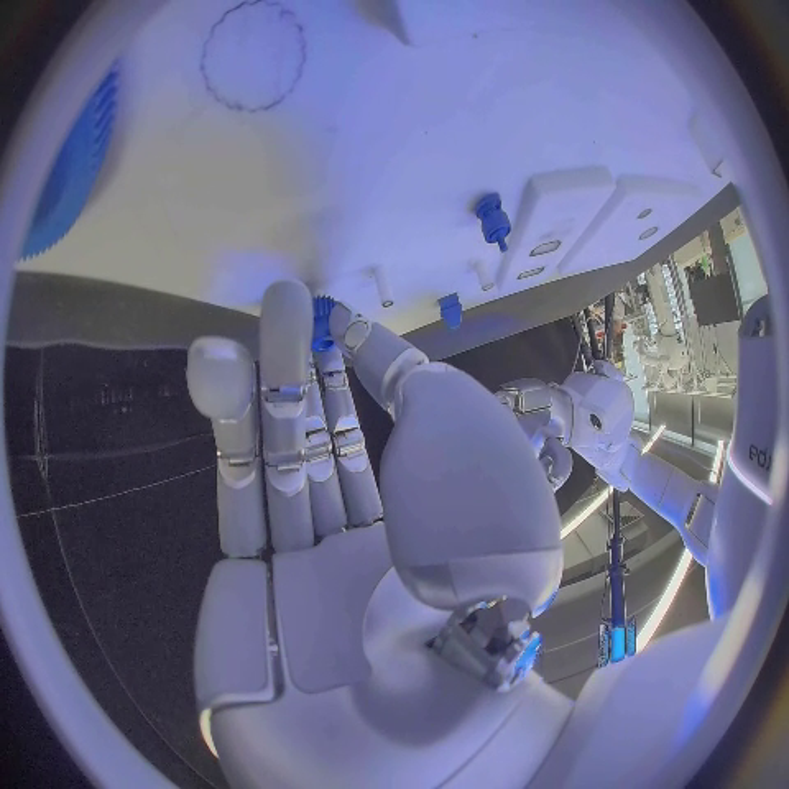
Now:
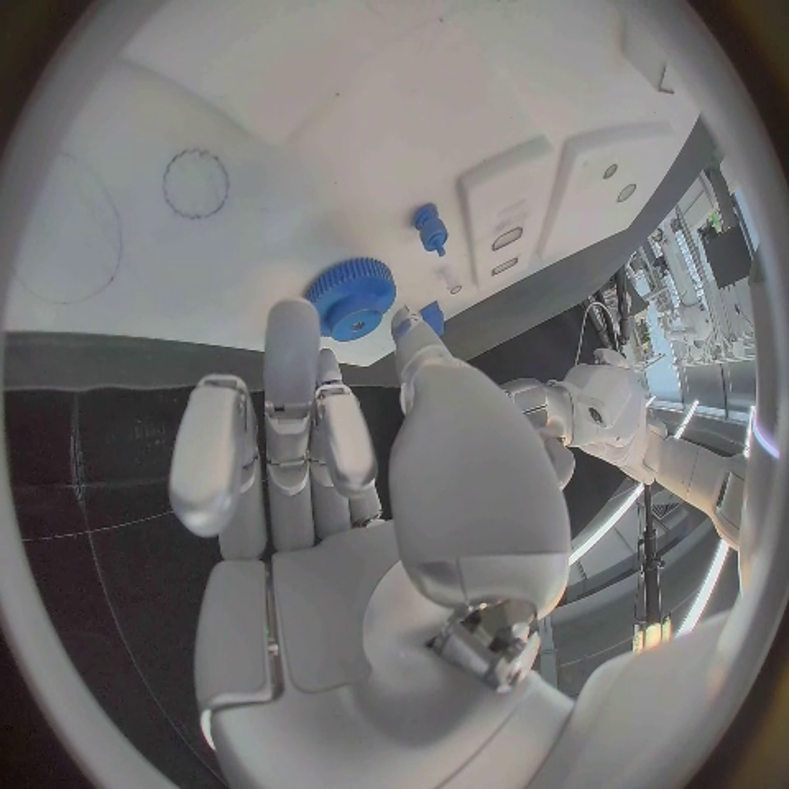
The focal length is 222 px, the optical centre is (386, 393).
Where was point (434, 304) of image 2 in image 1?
[454, 296]
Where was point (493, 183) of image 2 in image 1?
[560, 196]
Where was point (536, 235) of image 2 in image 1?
[566, 251]
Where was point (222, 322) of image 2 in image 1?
[225, 275]
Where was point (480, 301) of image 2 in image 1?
[491, 300]
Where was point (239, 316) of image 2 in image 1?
[247, 270]
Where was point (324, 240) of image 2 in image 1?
[381, 197]
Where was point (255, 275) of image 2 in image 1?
[285, 218]
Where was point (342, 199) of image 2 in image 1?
[422, 155]
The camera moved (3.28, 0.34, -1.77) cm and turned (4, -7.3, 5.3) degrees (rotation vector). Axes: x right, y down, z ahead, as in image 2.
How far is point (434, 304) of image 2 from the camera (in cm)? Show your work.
Same point in image 1: (454, 296)
Lens distortion: too large to triangulate
Depth by eye ≈ 20.2 cm
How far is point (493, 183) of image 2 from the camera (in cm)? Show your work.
Same point in image 1: (560, 196)
Lens distortion: too large to triangulate
Depth by eye ≈ 8.3 cm
